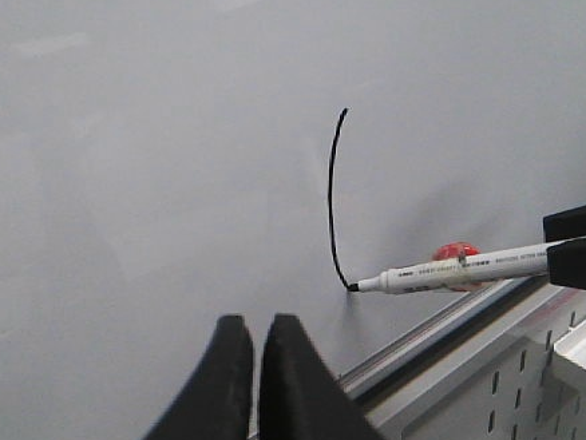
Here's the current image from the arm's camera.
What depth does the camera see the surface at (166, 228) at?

28.1 cm.

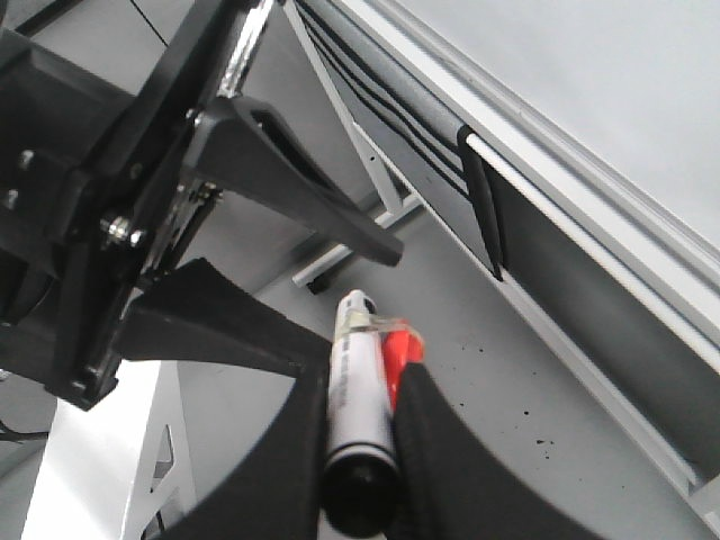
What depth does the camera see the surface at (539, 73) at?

29.7 cm.

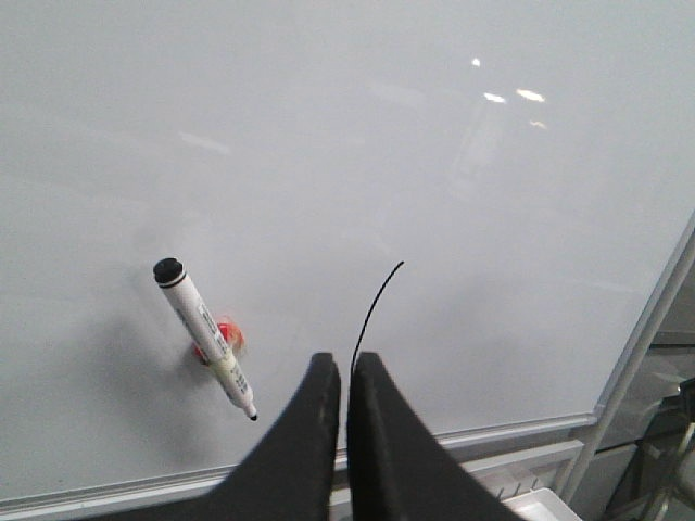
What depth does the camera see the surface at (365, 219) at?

35.7 cm.

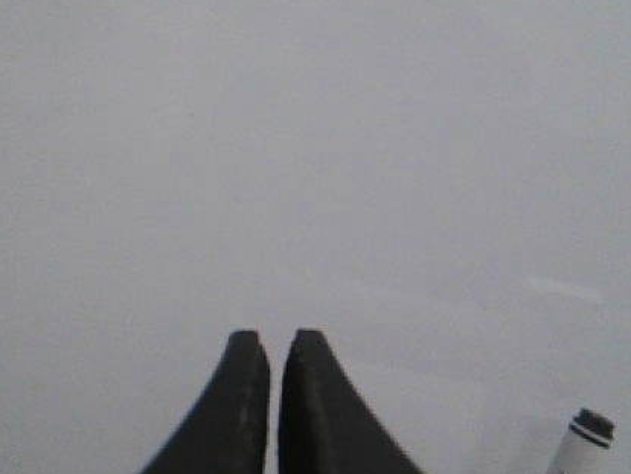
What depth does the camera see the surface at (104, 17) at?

26.5 cm.

